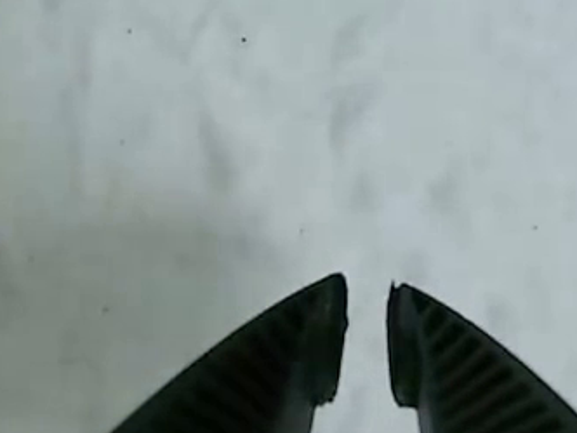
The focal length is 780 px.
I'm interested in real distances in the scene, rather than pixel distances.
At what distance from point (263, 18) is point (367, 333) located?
0.080 m

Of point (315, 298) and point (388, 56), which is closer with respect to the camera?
point (315, 298)

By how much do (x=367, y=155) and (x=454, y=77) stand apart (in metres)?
0.030

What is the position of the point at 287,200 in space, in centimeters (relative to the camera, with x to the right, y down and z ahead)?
(0.0, -0.4, 18.5)

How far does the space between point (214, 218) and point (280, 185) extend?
0.055 feet

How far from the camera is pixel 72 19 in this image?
0.194 meters

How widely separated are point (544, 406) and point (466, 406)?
0.035 ft

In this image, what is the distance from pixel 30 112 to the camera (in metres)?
0.190

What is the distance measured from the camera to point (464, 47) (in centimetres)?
19.1

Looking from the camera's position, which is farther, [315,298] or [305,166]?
[305,166]

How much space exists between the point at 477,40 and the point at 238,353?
110 mm

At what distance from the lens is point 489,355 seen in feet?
0.377

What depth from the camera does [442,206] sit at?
7.27 inches

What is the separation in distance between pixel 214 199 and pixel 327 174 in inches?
1.05

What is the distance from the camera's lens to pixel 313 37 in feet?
0.631

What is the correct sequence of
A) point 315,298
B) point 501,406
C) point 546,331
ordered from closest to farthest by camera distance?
point 501,406 < point 315,298 < point 546,331

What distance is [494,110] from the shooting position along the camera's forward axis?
0.189 meters

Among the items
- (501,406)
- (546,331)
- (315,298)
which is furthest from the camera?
(546,331)

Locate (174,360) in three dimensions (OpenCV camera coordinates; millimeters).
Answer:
(-25, 32, 180)

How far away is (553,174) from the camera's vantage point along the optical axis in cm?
18.5

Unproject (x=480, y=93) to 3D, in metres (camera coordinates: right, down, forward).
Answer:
(0.047, -0.031, 0.189)

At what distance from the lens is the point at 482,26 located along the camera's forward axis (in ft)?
0.631

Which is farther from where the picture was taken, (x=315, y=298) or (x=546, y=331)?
(x=546, y=331)
